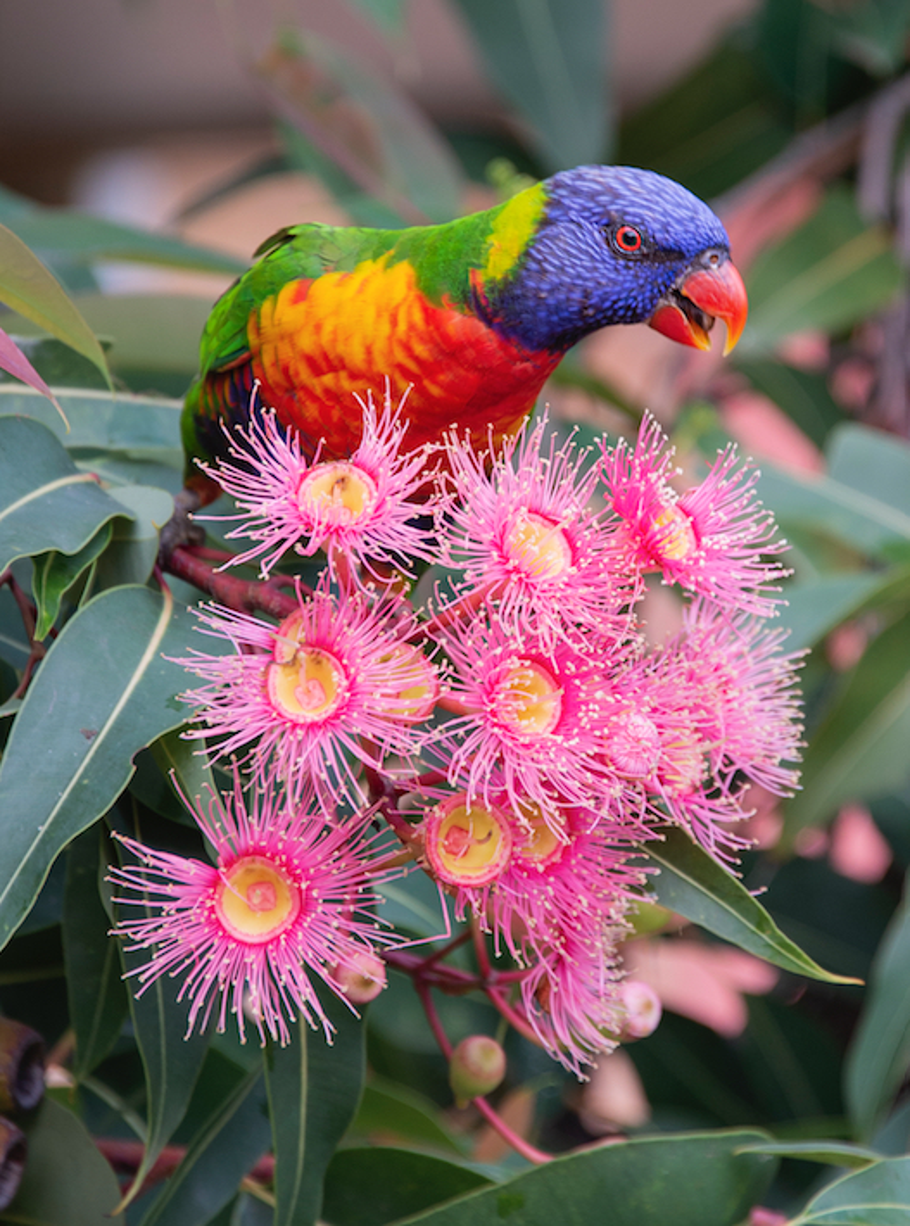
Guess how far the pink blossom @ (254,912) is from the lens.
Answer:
12in
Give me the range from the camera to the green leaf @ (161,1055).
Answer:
13in
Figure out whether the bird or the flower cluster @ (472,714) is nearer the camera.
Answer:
The flower cluster
